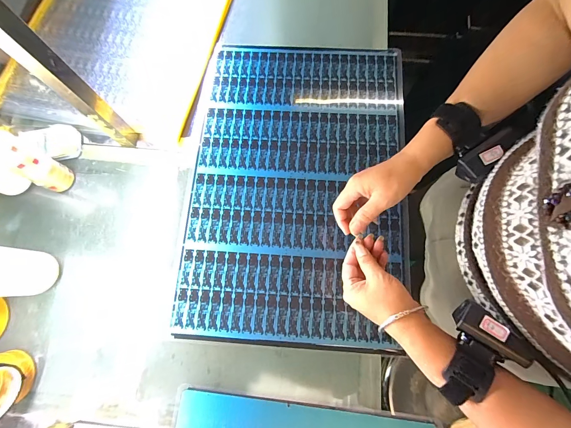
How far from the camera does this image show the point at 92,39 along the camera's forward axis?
605 millimetres

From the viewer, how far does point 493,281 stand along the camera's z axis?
0.965 feet

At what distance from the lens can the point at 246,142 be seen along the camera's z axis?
1.811 feet

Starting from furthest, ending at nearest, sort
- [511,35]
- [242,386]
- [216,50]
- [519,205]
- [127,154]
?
[216,50] > [127,154] > [242,386] > [511,35] > [519,205]

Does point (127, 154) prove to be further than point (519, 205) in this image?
Yes

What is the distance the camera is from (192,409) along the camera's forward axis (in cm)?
43.7

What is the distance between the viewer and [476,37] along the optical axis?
4.144ft

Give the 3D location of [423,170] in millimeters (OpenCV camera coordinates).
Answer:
(172, -54, 345)

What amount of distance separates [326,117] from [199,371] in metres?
0.520

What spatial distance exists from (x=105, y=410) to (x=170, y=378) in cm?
11.0

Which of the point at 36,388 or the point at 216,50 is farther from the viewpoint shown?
the point at 216,50

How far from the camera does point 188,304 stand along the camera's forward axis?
47.4cm

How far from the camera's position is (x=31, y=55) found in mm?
335

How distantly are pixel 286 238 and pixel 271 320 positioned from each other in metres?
0.142

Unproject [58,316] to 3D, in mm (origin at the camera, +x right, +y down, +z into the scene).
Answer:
(-396, 178, 484)

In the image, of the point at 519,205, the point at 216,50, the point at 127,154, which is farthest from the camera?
the point at 216,50

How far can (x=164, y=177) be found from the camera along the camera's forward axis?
533 millimetres

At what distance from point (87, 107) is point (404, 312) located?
53.3 centimetres

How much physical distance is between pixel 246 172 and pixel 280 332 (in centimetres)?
29.4

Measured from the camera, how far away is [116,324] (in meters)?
0.478

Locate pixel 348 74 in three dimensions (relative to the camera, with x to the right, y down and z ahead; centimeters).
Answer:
(13.6, -30.1, 59.7)

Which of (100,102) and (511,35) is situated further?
(100,102)

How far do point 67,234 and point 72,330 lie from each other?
0.561 feet
